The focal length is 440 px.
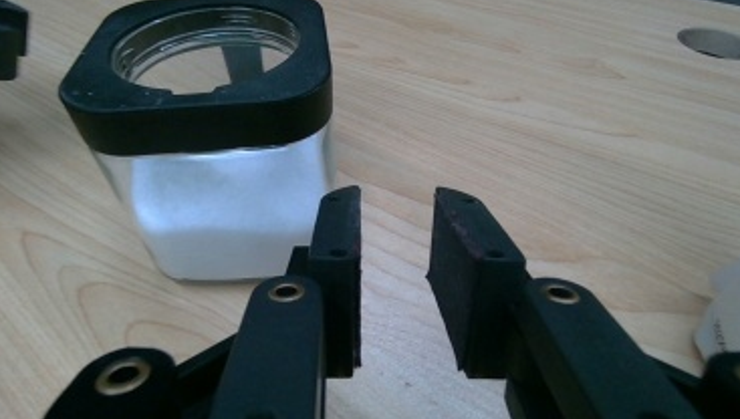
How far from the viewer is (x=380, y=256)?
0.179 m

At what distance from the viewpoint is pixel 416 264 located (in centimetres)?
17.6

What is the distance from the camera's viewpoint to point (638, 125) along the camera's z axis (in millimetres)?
243

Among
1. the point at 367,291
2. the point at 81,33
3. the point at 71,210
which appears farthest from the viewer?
the point at 81,33

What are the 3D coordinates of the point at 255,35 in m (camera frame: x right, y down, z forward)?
(-0.041, -0.063, 0.156)

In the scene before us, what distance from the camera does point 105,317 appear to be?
0.516 ft

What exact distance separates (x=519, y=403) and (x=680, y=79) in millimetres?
291

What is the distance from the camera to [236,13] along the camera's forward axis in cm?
15.3

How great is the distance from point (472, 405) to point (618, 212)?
11.5 centimetres

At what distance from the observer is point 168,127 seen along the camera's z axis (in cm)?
11.1

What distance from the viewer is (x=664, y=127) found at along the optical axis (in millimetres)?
243

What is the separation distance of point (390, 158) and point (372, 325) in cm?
9.4

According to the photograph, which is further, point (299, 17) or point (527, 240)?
point (527, 240)

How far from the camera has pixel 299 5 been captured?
150mm

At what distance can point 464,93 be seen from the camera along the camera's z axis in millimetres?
264

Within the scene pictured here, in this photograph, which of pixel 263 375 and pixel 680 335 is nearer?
pixel 263 375

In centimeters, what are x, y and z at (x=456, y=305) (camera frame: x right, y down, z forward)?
(1.7, 1.9, 8.6)

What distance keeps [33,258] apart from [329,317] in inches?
6.44

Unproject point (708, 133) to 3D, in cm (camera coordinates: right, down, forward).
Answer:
(18.3, -4.1, 23.9)

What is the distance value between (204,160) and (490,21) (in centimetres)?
28.7

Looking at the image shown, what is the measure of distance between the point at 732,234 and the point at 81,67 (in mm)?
251

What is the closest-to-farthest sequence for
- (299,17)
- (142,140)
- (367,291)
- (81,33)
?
(142,140), (299,17), (367,291), (81,33)
